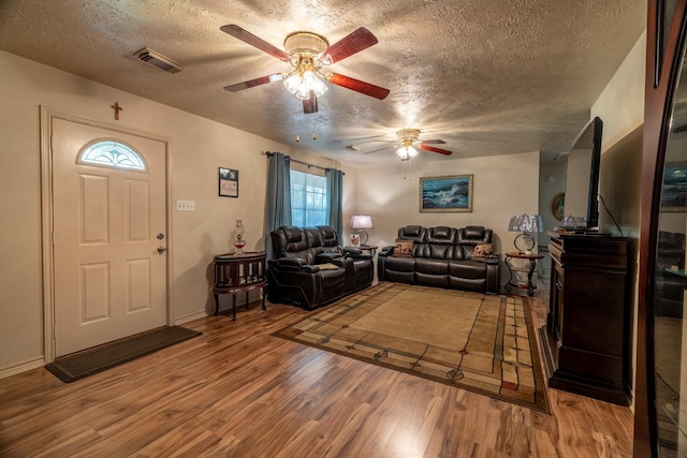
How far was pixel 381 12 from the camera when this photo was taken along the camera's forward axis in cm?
169

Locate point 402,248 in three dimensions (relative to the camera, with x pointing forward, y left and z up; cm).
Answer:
(565, -115, -38)

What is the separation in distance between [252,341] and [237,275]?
3.01 ft

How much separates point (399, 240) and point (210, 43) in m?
4.69

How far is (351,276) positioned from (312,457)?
3.14 meters

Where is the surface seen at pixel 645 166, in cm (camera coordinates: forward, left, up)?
(104, -109, 22)

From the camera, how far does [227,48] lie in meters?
2.06

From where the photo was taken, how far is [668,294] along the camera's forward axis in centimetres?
101

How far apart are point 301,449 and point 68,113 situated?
319cm

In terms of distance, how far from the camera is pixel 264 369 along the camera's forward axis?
2.32 m

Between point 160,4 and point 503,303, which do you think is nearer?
point 160,4

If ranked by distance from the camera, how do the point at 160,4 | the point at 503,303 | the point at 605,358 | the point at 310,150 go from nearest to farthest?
the point at 160,4
the point at 605,358
the point at 503,303
the point at 310,150

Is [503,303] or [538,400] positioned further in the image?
[503,303]

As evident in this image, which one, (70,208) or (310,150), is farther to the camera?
(310,150)

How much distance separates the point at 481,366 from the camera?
7.80 feet

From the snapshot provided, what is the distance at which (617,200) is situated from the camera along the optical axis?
227cm

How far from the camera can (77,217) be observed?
2.57 metres

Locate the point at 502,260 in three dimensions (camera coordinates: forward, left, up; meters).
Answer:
(5.35, -2.96, -0.58)

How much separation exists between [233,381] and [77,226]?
1.98 m

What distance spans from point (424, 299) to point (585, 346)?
2327 millimetres

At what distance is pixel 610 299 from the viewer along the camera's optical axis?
6.44 feet

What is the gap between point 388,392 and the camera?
2.04 meters

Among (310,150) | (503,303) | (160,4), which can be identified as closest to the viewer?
(160,4)
